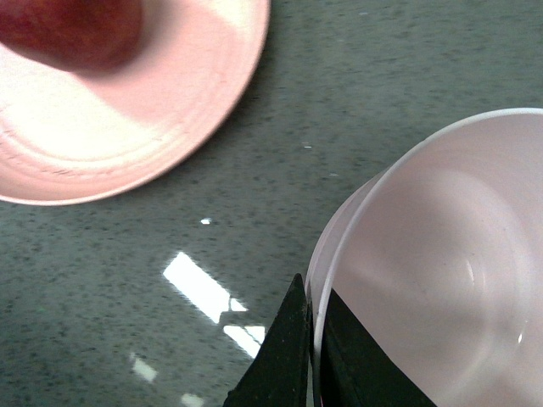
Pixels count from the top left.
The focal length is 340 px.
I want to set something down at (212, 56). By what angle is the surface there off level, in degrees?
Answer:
7
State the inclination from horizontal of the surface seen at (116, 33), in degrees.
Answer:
78
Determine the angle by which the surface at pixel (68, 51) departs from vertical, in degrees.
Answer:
9
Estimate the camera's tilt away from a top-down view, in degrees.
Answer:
12
